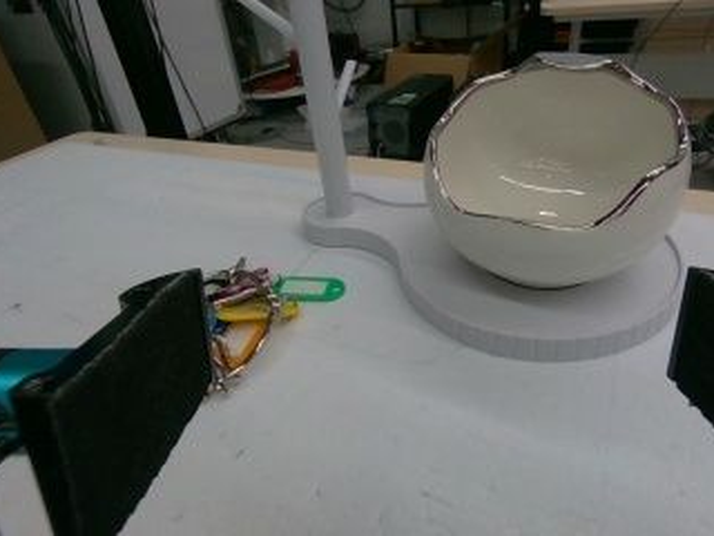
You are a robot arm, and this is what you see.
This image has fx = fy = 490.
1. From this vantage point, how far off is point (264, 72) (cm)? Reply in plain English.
Measured from the camera, point (264, 72) is 279.6cm away.
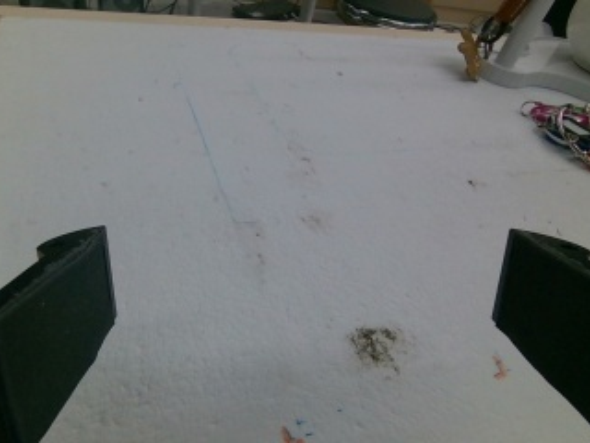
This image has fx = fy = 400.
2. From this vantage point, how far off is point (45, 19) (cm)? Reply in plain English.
Measured from the camera, point (45, 19) is 32.4cm away.
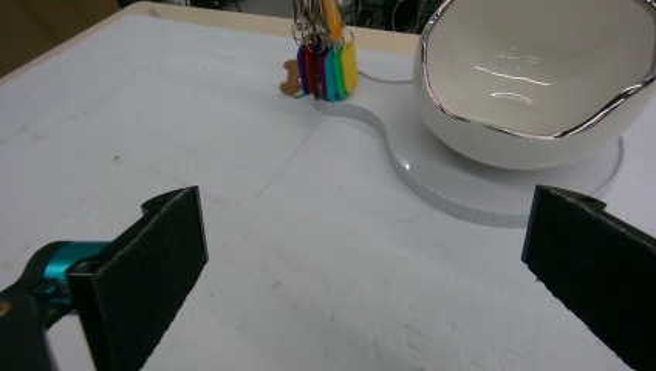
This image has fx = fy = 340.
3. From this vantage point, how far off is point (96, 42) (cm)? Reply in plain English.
Measured from the camera, point (96, 42) is 51.1cm away.
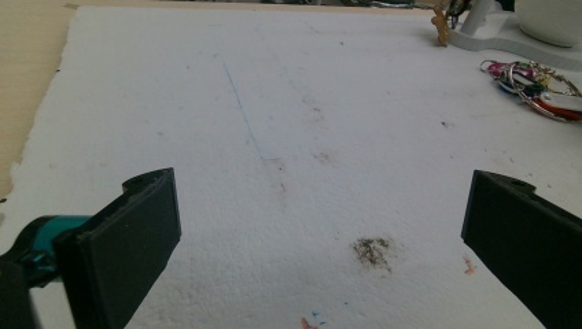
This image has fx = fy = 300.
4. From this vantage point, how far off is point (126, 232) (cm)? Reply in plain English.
Measured from the camera, point (126, 232) is 6.4cm away.
